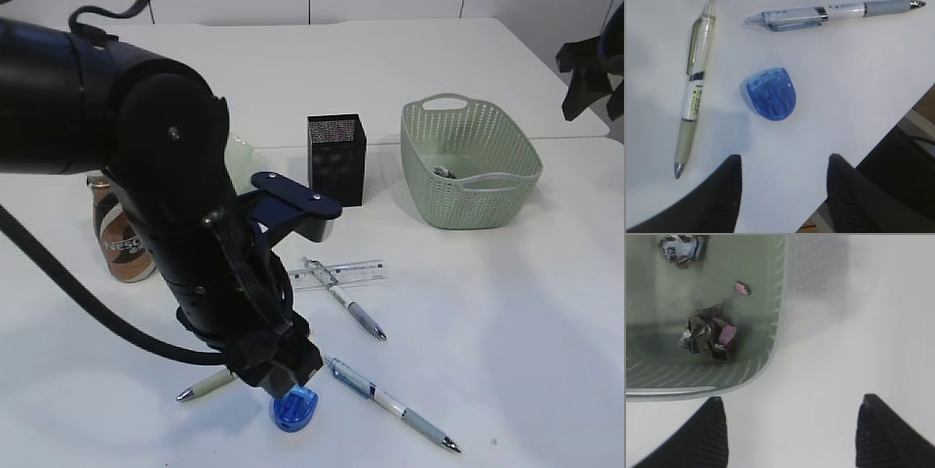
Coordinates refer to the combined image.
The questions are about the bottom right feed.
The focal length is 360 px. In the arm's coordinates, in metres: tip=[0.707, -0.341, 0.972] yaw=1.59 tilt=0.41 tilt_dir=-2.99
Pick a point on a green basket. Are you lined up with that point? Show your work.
Green basket: at (770, 264)
Going straight down, the gripper lands at: (797, 355)
Offset right in the picture ≈ -0.023 m
Offset up in the picture ≈ 0.076 m
Picture right, in the arm's axes = (cos(yaw), sin(yaw)) = (cos(1.59), sin(1.59)) = (-0.019, 1.000)
Picture up, in the arm's axes = (-sin(yaw), cos(yaw)) = (-1.000, -0.019)
Move = offset right · picture right + offset up · picture up = -0.023 · (-0.019, 1.000) + 0.076 · (-1.000, -0.019) = (-0.076, -0.024) m
Target = tip + move = (0.707, -0.341) + (-0.076, -0.024) = (0.631, -0.365) m
Length of the move = √((-0.076)² + (-0.024)²) = 0.080 m
Lined up (within 0.02 m)? 0.080 ≥ 0.02, so no
